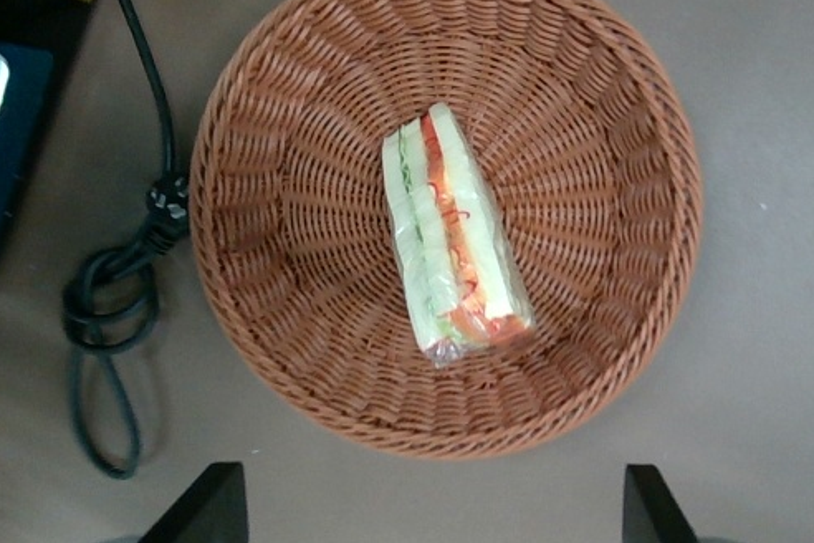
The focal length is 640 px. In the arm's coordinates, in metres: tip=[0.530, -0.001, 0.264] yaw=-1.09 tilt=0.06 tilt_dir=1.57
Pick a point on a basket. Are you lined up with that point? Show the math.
Basket: at (283, 110)
Going straight down, the gripper lands at: (476, 337)
Gap right in the image: about -0.121 m
Gap up in the image: about 0.117 m
Image right, in the arm's axes = (cos(yaw), sin(yaw)) = (cos(-1.09), sin(-1.09)) = (0.462, -0.887)
Image up, in the arm's axes = (-sin(yaw), cos(yaw)) = (0.887, 0.462)
Move = gap right * image right + gap up * image up = -0.121 * (0.462, -0.887) + 0.117 * (0.887, 0.462) = (0.048, 0.161) m
New position = tip + move = (0.530, -0.001) + (0.048, 0.161) = (0.578, 0.160) m
Length of the move = sqrt(0.048^2 + 0.161^2) = 0.168 m
Lined up (within 0.02 m)? 0.168 >= 0.02, so no
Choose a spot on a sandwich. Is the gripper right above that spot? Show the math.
Sandwich: at (450, 239)
Going straight down, the gripper lands at: (476, 337)
Gap right in the image: about -0.013 m
Gap up in the image: about 0.044 m
Image right, in the arm's axes = (cos(yaw), sin(yaw)) = (cos(-1.09), sin(-1.09)) = (0.462, -0.887)
Image up, in the arm's axes = (-sin(yaw), cos(yaw)) = (0.887, 0.462)
Move = gap right * image right + gap up * image up = -0.013 * (0.462, -0.887) + 0.044 * (0.887, 0.462) = (0.033, 0.032) m
New position = tip + move = (0.530, -0.001) + (0.033, 0.032) = (0.563, 0.031) m
Length of the move = sqrt(0.033^2 + 0.032^2) = 0.046 m
Lined up (within 0.02 m)? 0.046 >= 0.02, so no
